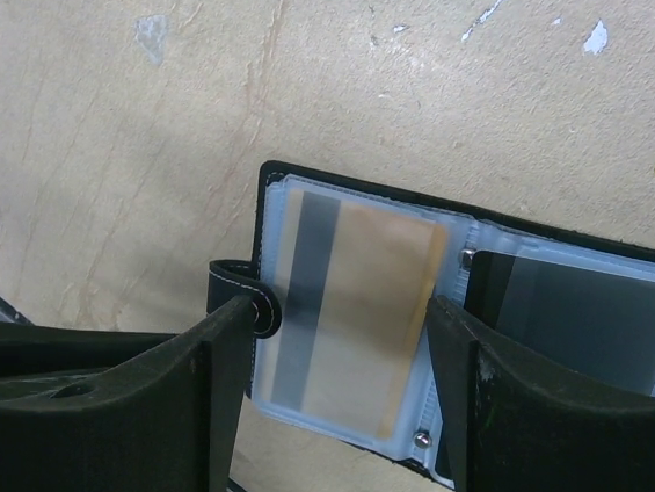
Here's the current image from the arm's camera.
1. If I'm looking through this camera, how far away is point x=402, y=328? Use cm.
15.2 centimetres.
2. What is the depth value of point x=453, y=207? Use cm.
Its depth is about 14.1 centimetres.
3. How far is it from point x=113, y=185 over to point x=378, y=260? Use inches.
5.1 inches
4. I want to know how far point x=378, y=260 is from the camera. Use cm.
Its depth is about 14.8 centimetres.
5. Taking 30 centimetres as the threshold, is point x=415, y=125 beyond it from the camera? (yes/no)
no
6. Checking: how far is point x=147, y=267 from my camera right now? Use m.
Point x=147, y=267 sits about 0.211 metres away.
